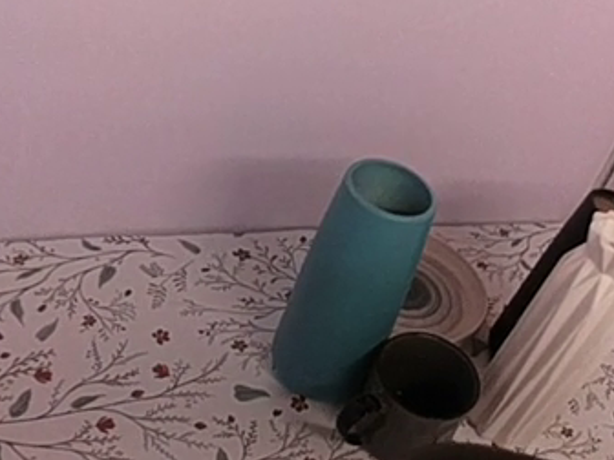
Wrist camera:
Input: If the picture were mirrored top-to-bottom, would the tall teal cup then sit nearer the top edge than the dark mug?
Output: No.
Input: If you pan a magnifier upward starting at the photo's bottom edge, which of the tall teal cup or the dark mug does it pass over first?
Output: The dark mug.
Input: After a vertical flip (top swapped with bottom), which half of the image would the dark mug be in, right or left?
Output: Right.
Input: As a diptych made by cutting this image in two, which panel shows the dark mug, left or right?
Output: Right.
